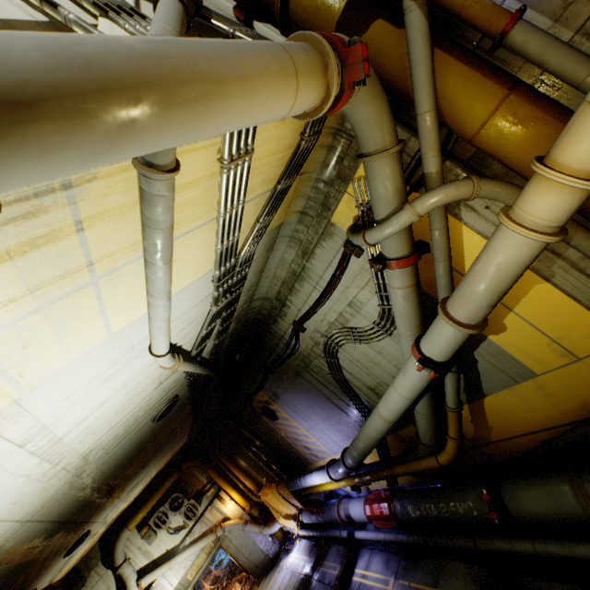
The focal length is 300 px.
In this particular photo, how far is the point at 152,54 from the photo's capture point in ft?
4.53

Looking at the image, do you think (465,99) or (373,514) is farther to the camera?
(373,514)

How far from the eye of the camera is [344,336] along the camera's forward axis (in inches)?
278

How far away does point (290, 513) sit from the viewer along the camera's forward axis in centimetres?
1374

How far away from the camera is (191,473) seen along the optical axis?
15.9 m

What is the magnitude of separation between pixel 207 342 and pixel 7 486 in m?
3.43

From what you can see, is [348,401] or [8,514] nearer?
[8,514]

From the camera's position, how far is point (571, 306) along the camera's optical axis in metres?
4.19

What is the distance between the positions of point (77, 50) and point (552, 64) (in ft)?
14.2

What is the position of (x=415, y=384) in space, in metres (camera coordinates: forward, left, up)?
(4.99, -2.04, -1.52)

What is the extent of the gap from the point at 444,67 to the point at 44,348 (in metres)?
5.09

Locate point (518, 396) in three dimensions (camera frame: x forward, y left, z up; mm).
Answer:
(5438, -4121, -1878)

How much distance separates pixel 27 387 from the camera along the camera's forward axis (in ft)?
9.23

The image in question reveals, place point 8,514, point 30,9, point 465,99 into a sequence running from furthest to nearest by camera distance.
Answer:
1. point 8,514
2. point 465,99
3. point 30,9

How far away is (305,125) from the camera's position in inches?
152

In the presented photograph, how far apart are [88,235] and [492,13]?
458cm

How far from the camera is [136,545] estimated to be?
1363 cm

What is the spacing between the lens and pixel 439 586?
6.24 metres

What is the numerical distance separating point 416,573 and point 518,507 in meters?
3.45

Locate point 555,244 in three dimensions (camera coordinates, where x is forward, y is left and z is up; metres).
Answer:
(3.90, -3.45, 0.66)

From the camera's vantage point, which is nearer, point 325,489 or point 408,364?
point 408,364

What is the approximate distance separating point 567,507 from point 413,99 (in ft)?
21.2

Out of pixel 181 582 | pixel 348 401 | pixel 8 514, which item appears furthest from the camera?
pixel 181 582
